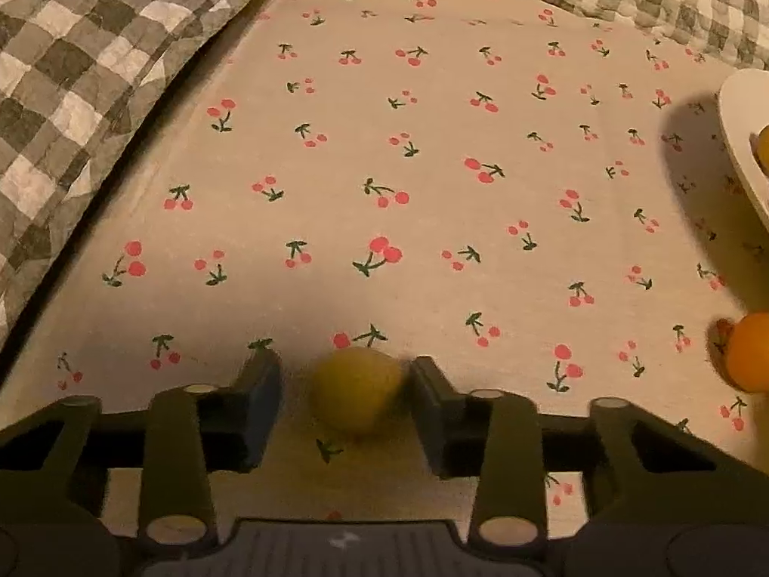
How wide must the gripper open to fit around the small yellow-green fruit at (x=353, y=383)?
25 millimetres

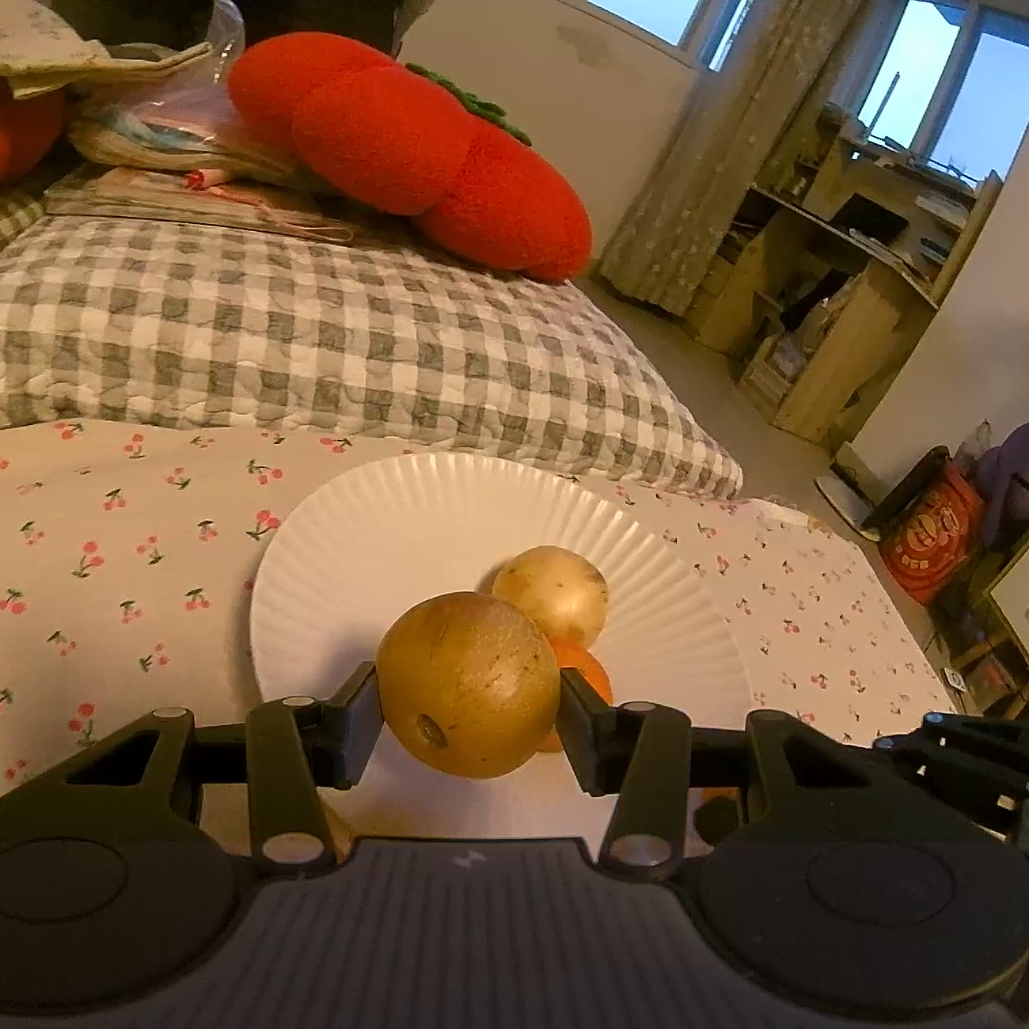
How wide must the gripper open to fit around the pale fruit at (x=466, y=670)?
42 millimetres

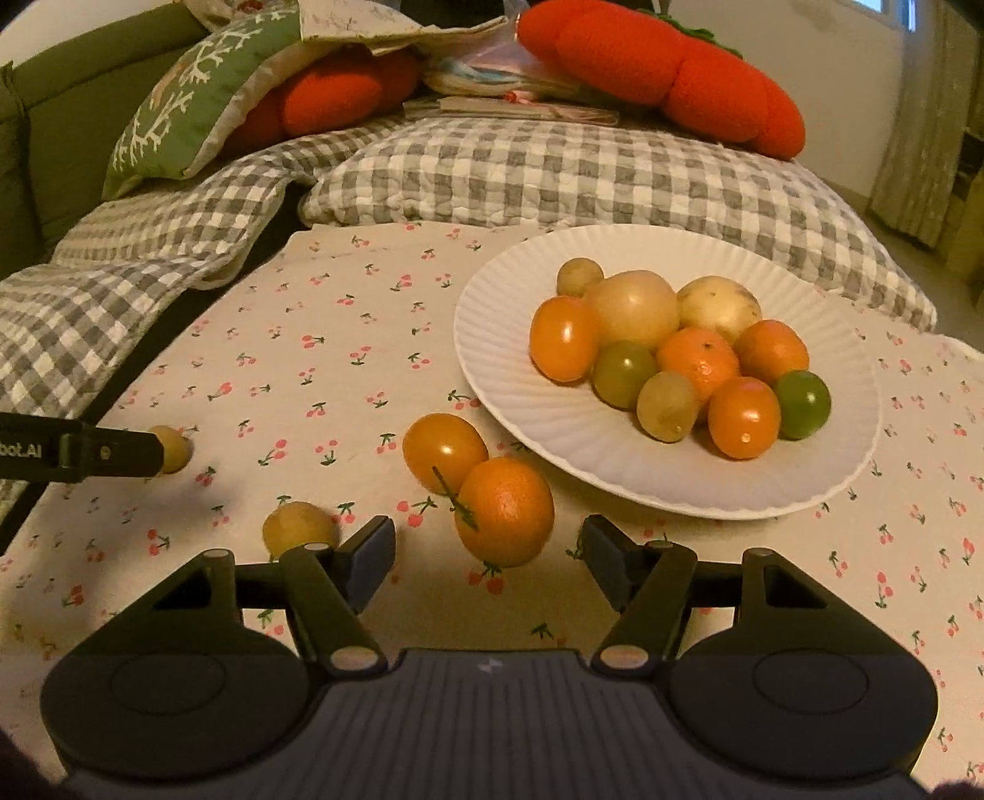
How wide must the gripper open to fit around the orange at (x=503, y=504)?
34 millimetres

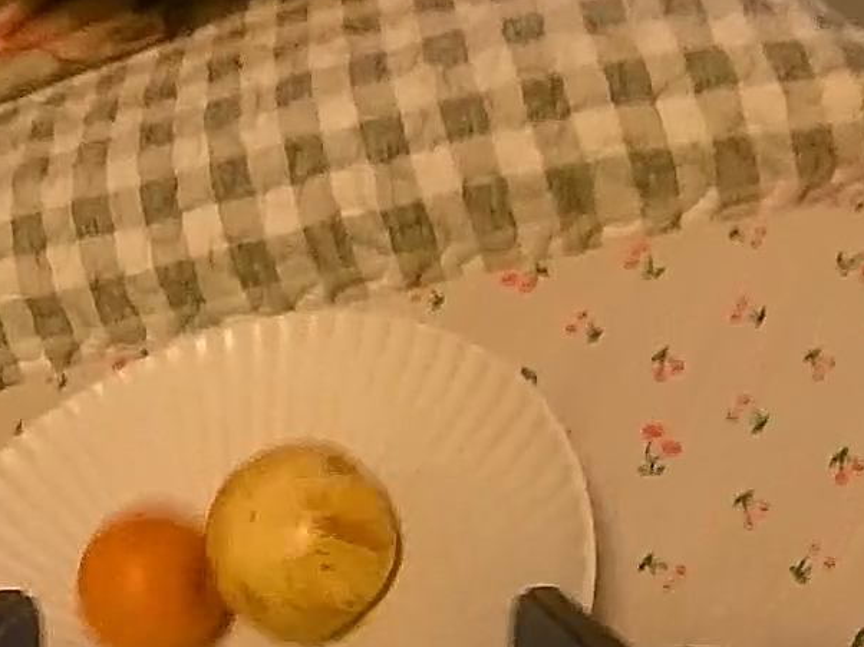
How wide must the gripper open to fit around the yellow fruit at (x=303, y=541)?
49 millimetres

